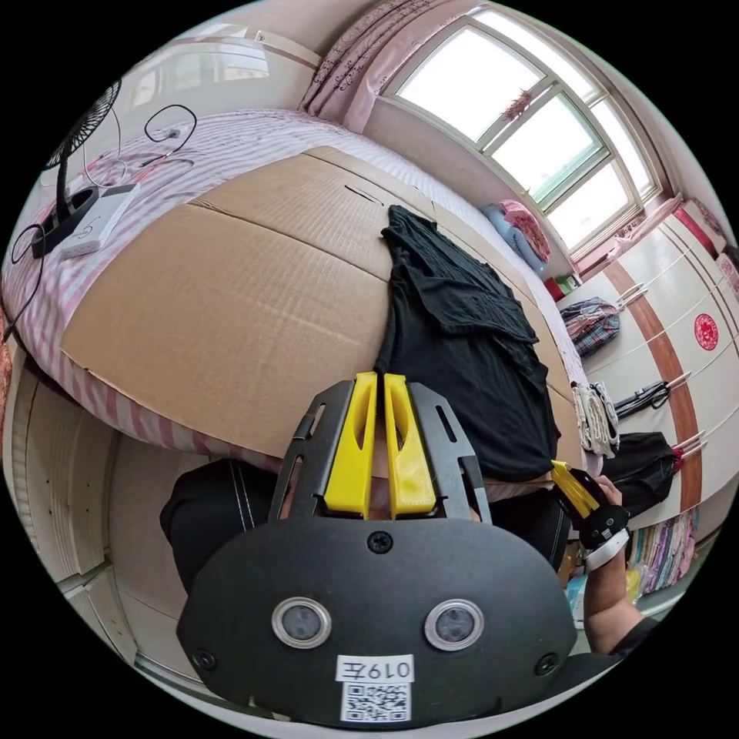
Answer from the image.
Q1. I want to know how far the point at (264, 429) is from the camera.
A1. 21.7cm

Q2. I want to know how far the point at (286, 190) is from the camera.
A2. 41.6cm

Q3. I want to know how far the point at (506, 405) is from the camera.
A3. 46.4cm

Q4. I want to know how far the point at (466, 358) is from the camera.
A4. 44.2cm

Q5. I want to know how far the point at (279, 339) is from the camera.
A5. 26.6cm

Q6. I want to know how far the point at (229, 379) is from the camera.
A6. 21.6cm

